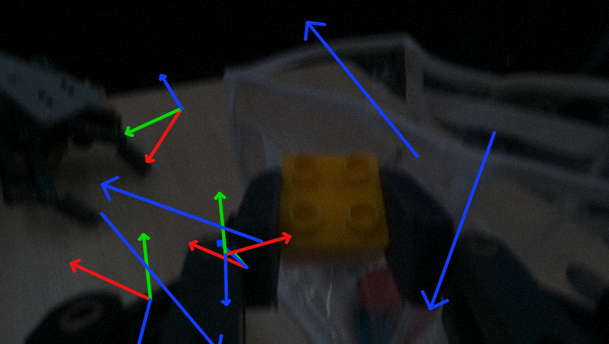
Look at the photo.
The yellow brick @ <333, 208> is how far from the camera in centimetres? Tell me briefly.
Roughly 9.5cm from the viewpoint.

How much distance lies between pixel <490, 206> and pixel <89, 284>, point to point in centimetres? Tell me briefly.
It's about 45.1cm.

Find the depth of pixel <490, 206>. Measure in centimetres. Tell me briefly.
40.2cm or so.

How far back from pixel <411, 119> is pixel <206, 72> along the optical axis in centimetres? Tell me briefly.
108.8cm.

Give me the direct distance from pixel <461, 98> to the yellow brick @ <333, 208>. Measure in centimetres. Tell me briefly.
roughly 24.8cm

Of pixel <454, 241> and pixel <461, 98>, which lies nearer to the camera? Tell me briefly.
That would be pixel <454, 241>.

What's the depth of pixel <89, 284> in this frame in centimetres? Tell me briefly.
Roughly 27.1cm.

